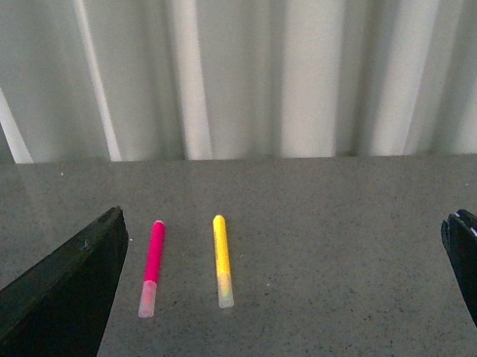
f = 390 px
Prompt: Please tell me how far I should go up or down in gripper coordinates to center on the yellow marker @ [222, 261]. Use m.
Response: 0.285 down

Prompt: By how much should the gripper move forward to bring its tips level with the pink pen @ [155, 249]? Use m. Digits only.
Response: 0.260

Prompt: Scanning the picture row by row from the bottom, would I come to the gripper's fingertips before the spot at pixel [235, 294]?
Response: no

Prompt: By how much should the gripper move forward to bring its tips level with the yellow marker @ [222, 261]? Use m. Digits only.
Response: 0.241

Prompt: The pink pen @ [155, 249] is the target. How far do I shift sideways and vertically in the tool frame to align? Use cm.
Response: 12.1 to the left, then 28.5 down

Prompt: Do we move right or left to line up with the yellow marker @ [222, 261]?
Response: left

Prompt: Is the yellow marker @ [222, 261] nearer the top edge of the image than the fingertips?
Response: no

